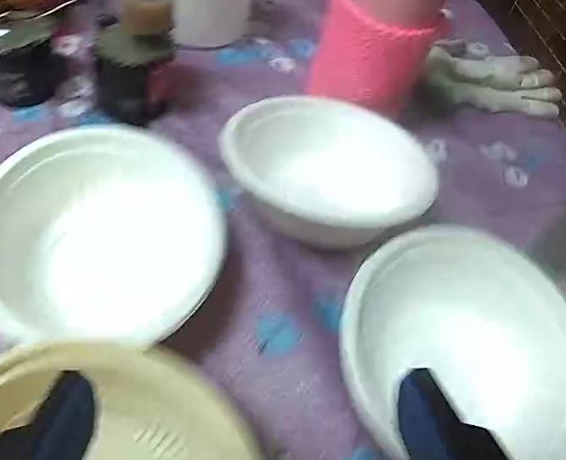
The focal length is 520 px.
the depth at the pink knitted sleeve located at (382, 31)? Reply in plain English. Seen from the camera, the pink knitted sleeve located at (382, 31) lies at a depth of 31.4 centimetres.
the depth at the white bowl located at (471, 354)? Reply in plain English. Seen from the camera, the white bowl located at (471, 354) lies at a depth of 29.7 centimetres.
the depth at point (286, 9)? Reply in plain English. Seen from the camera, point (286, 9) lies at a depth of 48.9 centimetres.
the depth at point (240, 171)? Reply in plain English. Seen from the camera, point (240, 171) lies at a depth of 27.9 centimetres.
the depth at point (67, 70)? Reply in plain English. Seen from the camera, point (67, 70) lies at a depth of 37.6 centimetres.
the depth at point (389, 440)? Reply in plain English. Seen from the camera, point (389, 440) lies at a depth of 21.3 centimetres.
